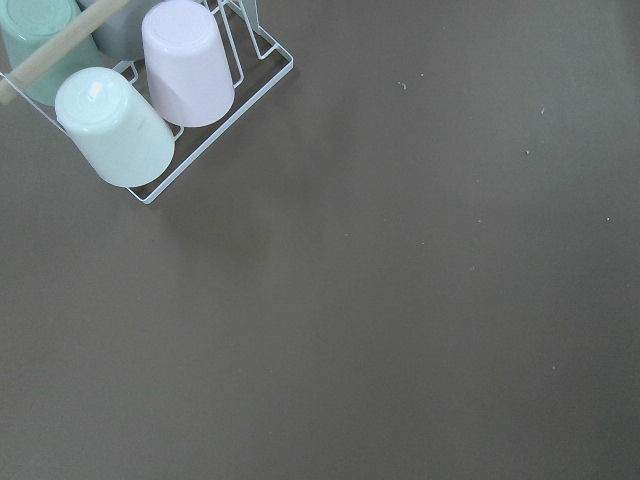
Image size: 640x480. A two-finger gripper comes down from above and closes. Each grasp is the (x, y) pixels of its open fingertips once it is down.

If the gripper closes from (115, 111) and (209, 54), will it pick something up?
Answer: No

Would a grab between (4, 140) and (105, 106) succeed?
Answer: No

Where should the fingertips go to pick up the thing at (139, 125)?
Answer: [[61, 152], [157, 91]]

